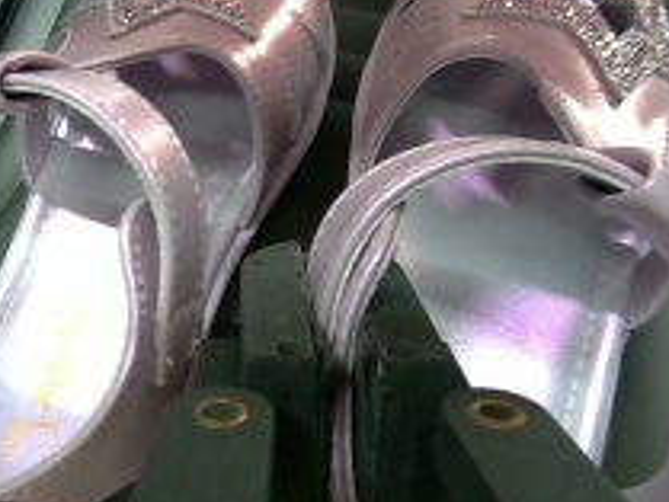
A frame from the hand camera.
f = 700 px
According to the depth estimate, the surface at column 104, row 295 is 15.5 centimetres from the camera.
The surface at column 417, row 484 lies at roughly 8.0 centimetres from the camera.
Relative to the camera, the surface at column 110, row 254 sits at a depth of 16.0 centimetres.
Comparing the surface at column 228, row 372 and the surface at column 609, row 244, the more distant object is the surface at column 609, row 244.
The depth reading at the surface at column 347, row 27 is 21.6 centimetres.
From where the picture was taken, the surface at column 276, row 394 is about 8.0 centimetres away.
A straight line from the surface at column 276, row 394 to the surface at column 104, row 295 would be 8.8 centimetres long.
